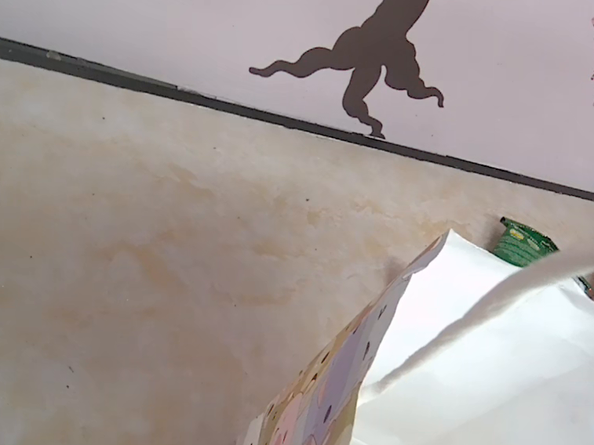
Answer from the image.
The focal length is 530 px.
Check which of the point at (151, 417) and the point at (592, 40) is farther from the camera.
=> point at (592, 40)
Given 0.3m, is the point at (85, 338) nearer the camera than that? (yes/no)
=> no
Please compute the straight-line distance between the point at (151, 417) and the point at (395, 88). Measure in meters. Roughly is fine.
=> 0.47
Need depth of the point at (205, 266) from the camera. Measure in meters. Roughly is fine.
=> 0.47
What's the depth to the point at (395, 88)? Measure in meters. Roughly is fine.
=> 0.67
How far off is the point at (406, 25) from whoever took this picture? Measure in meters. Roughly is fine.
=> 0.61
